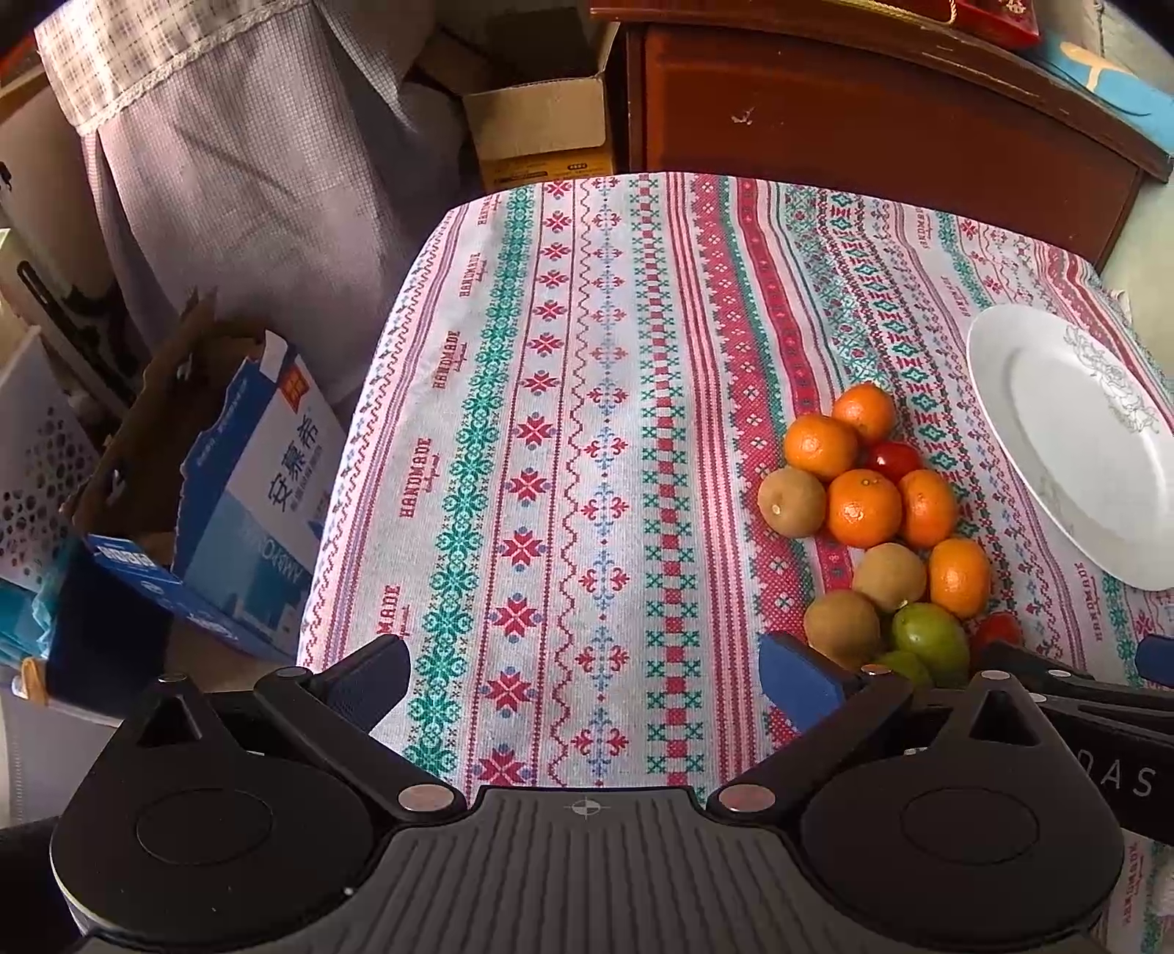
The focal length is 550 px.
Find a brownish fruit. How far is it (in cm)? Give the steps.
Position in the image: (792, 498)
Endpoints: (791, 467), (791, 537)
Span in the image = 537 − 467 = 70 px
True span ≈ 2.6 cm
Distance from the camera = focal length × true span / span in the image = 550 × 2.6 / 70 = 20.4 cm
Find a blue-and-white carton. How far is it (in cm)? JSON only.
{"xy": [226, 452], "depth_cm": 34.7}
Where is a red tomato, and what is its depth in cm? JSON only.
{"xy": [890, 459], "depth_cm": 20.5}
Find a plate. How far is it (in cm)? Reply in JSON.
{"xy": [1033, 372], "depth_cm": 24.3}
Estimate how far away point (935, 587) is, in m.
0.172
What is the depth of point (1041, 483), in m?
0.196
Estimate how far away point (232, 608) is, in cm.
37.1
